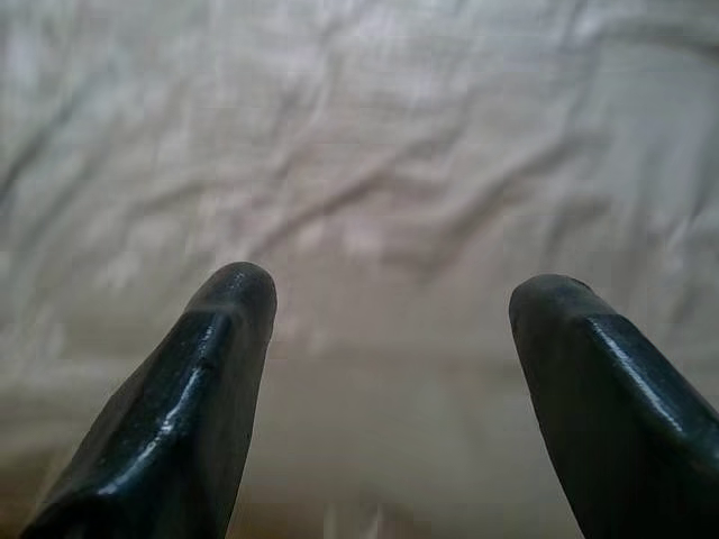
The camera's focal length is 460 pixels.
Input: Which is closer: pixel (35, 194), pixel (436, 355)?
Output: pixel (436, 355)
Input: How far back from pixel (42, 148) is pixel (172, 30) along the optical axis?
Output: about 11.3 centimeters
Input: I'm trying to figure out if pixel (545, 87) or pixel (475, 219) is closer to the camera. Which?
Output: pixel (475, 219)
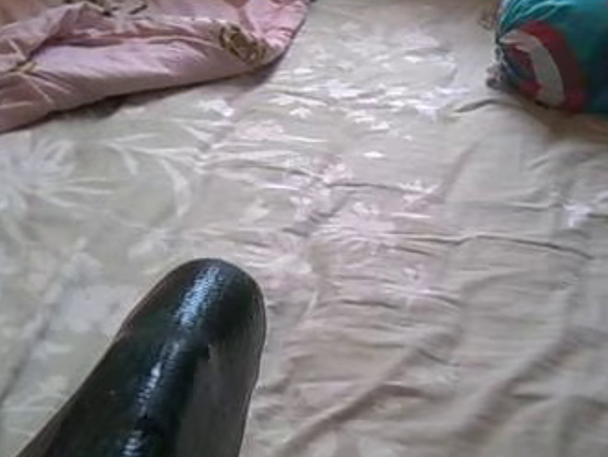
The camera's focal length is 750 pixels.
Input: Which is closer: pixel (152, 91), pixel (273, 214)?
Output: pixel (273, 214)
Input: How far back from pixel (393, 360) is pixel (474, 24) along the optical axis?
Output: about 71.0 centimeters
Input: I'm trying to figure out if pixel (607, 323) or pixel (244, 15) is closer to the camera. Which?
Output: pixel (607, 323)
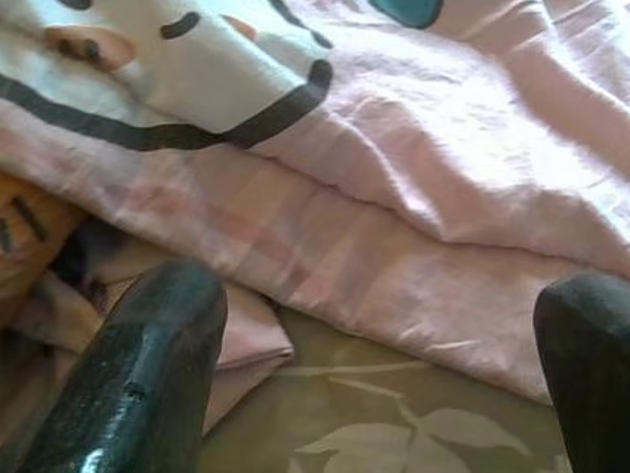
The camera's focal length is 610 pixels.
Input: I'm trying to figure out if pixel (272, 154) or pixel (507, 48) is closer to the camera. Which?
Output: pixel (272, 154)
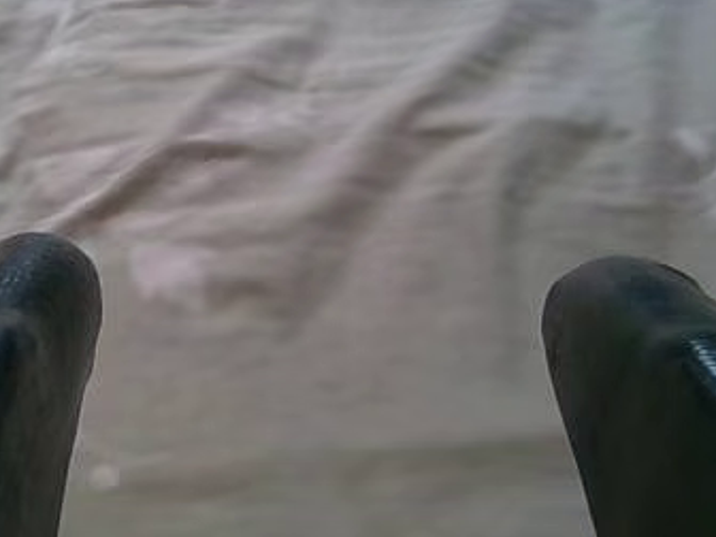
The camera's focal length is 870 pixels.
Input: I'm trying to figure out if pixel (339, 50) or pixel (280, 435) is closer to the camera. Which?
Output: pixel (280, 435)
